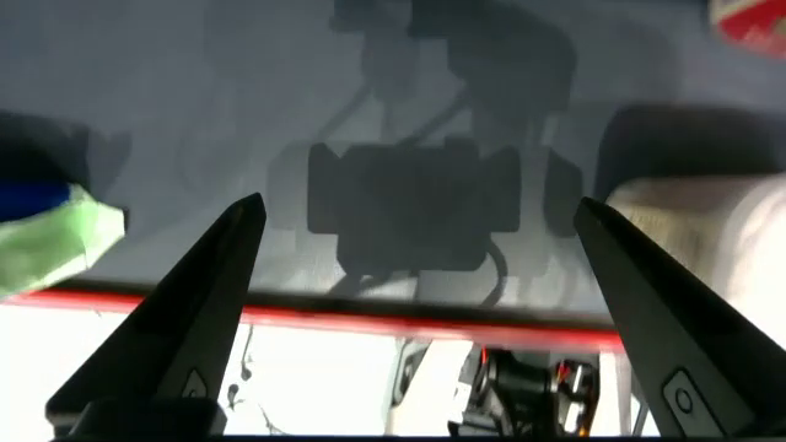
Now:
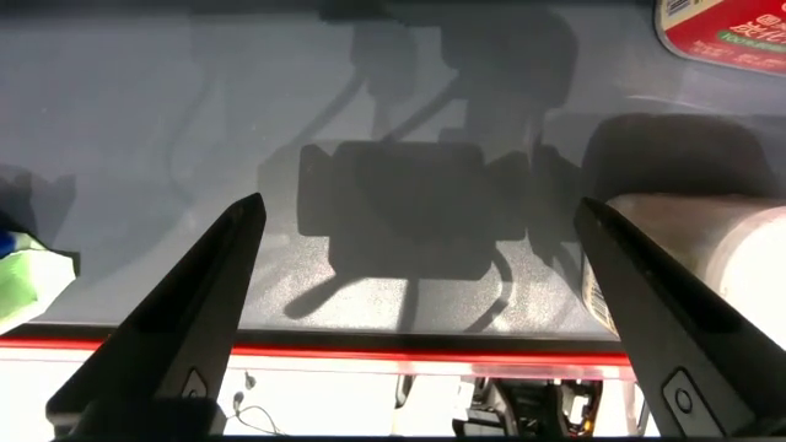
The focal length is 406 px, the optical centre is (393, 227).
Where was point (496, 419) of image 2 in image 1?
[492, 422]
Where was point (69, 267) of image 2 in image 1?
[120, 220]
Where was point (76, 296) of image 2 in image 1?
[124, 250]
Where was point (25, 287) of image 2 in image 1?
[74, 239]
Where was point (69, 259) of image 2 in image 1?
[120, 213]
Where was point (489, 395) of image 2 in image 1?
[485, 399]
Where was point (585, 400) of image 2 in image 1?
[580, 408]
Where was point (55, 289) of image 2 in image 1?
[104, 242]
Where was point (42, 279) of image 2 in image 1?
[92, 232]
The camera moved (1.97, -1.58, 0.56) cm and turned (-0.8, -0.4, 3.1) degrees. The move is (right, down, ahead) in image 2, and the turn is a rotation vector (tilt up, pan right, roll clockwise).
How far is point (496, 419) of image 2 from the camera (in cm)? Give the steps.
Same point in image 1: (492, 422)
Lens distortion: small
With the camera's turn undone = (492, 422) rotated by (0.8, 0.4, -3.1) degrees = (505, 410)
Disparity in x = 505 - 496 = 9 px, too small to triangulate
Estimated depth ≈ 90.3 cm
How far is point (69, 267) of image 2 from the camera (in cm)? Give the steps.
Same point in image 1: (120, 220)
Lens distortion: small
With the camera's turn undone = (120, 220) rotated by (0.8, 0.4, -3.1) degrees = (124, 229)
Disparity in x = 124 - 69 = 55 px
Pixels from centre = 124 - 393 = -269 px
Depth = (focal length × move right - pixels from centre × move ahead) / disparity = (406 × 1.97 - (-269) × 0.56) / 55 = (799.82 - (-150.64)) / 55 = 950.46 / 55 = 17.3 cm
